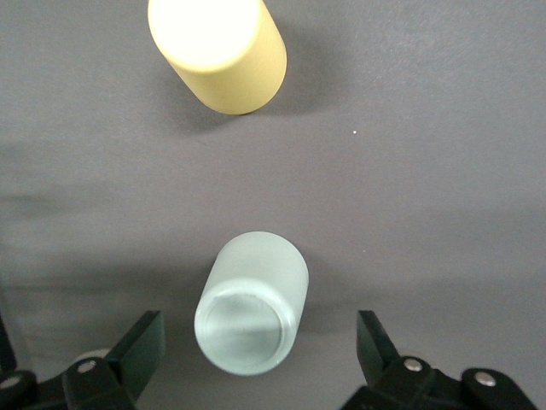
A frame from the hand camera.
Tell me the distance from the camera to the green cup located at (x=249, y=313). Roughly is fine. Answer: about 173 mm
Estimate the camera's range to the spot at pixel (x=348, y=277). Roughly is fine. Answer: about 261 mm
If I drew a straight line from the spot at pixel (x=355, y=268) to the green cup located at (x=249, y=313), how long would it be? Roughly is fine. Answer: about 116 mm
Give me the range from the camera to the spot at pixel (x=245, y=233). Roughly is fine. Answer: about 259 mm
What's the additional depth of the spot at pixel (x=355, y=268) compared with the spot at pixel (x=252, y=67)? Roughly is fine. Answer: about 79 mm
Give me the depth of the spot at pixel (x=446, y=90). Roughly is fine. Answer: about 240 mm
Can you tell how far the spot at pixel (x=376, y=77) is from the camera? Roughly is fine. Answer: about 240 mm
